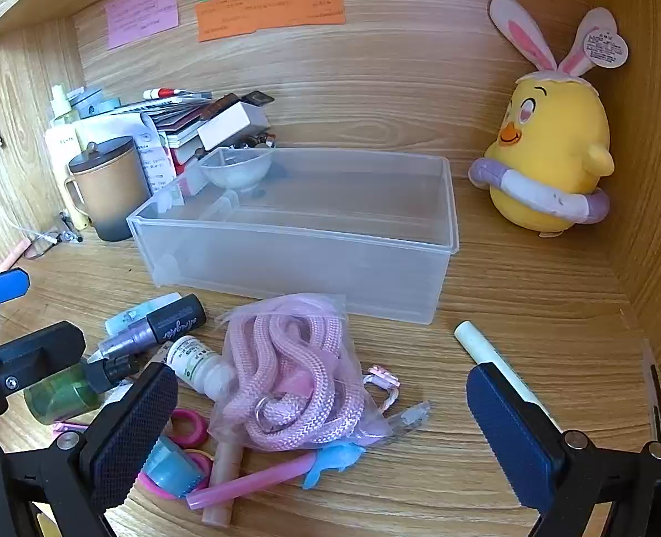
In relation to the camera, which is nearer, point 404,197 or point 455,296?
point 455,296

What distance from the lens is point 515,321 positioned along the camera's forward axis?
0.242m

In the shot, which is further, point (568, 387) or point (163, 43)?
point (163, 43)

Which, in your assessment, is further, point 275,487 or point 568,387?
point 568,387

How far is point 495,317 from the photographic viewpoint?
0.248 metres

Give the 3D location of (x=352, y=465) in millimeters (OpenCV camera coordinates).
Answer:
(13, 110, 169)

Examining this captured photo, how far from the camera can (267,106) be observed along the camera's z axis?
43.7cm

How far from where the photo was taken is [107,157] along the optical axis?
30.8cm

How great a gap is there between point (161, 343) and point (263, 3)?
0.417 m

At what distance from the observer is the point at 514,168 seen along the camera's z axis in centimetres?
28.6

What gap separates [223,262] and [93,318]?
0.151 meters

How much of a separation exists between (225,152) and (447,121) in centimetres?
28.1

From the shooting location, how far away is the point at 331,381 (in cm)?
16.8

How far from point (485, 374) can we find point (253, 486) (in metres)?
0.124

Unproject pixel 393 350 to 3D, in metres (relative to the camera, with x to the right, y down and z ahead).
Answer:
(0.044, 0.057, 0.233)

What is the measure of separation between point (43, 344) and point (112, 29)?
21.97 inches

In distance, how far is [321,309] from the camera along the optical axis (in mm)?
229

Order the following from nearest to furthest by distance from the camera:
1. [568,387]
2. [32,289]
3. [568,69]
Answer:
[568,387] → [568,69] → [32,289]

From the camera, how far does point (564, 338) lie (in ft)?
0.727

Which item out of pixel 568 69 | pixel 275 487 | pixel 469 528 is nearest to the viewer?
pixel 469 528

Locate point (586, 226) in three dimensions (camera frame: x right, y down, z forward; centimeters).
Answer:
(31.8, -5.3, 33.8)

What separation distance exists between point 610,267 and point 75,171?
60.3 centimetres

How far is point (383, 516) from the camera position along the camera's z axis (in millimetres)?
143
